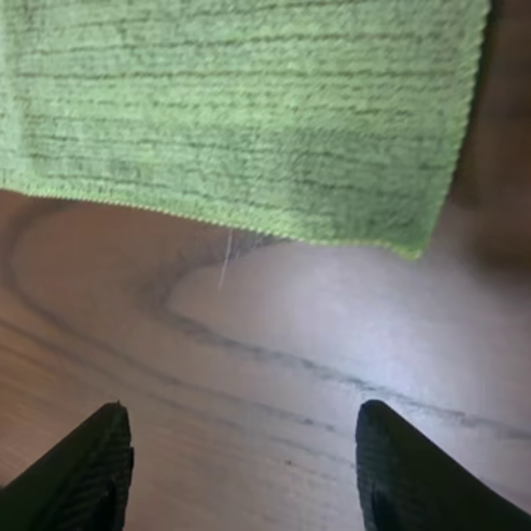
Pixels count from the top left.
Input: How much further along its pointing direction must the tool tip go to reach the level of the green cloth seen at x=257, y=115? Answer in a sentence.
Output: Looking down the gripper's axis, the fingertips are behind the green cloth by 6.6 centimeters.
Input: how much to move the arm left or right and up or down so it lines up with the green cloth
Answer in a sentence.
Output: The planar move that aligns the end effector with the green cloth is 0.5 centimeters right and 5.3 centimeters up.
